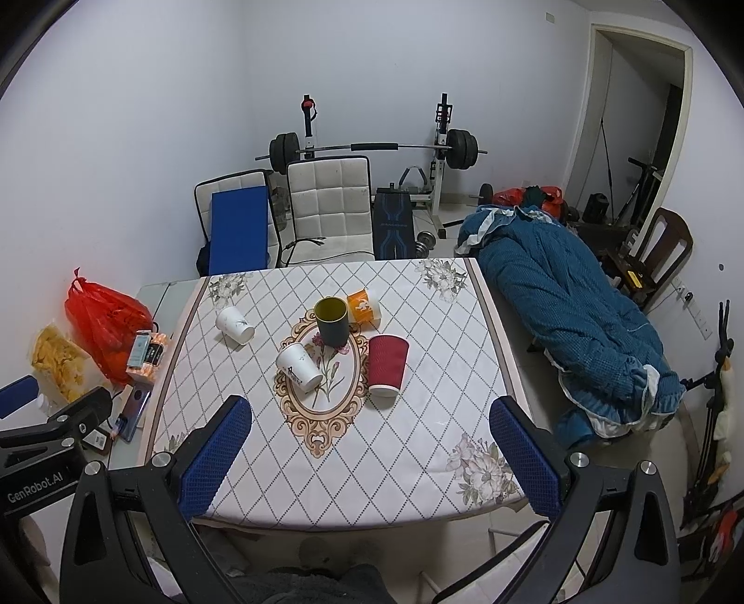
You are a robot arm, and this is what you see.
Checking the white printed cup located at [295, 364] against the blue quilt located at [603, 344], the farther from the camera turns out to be the blue quilt.
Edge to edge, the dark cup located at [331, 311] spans 6.4 centimeters.
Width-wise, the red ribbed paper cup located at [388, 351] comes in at 7.2 centimeters.
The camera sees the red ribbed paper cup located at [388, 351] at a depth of 56.0 centimeters.
